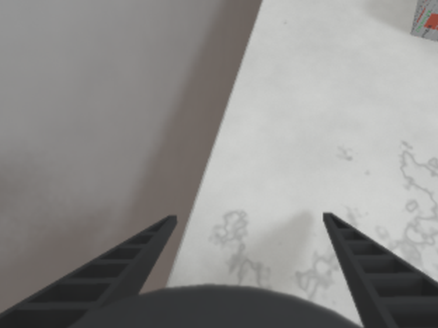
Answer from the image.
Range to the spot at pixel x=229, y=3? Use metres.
approx. 0.492 metres
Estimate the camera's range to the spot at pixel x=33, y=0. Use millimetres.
approx. 172 millimetres
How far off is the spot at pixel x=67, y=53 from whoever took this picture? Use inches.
approx. 8.0 inches
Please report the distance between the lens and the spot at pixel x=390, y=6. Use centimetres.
approx. 20.9 centimetres
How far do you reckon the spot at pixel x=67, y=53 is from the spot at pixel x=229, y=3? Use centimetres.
approx. 40.3 centimetres
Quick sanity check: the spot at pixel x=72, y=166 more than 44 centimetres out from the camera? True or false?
false
